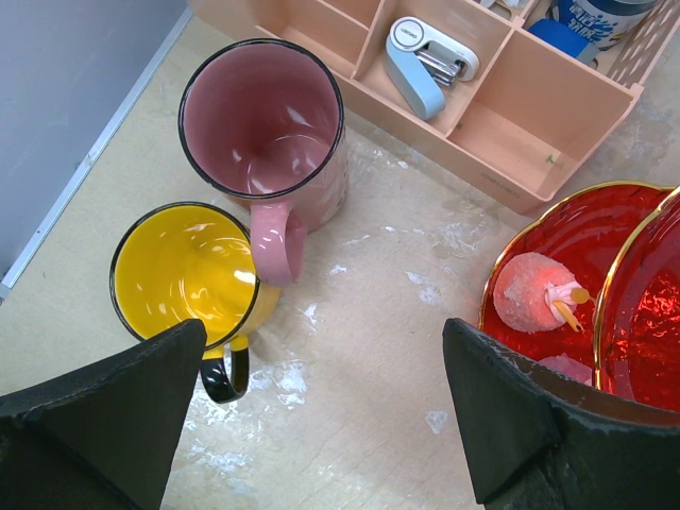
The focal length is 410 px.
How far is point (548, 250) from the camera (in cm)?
29.3
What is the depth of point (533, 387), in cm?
8.4
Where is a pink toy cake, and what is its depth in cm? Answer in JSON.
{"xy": [531, 292], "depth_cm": 27.3}
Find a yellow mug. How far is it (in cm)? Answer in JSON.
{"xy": [186, 266], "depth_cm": 31.0}
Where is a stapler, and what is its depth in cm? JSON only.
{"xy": [420, 64], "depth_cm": 28.3}
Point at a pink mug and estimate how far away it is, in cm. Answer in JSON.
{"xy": [266, 128], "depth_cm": 29.5}
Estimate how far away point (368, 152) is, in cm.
33.1
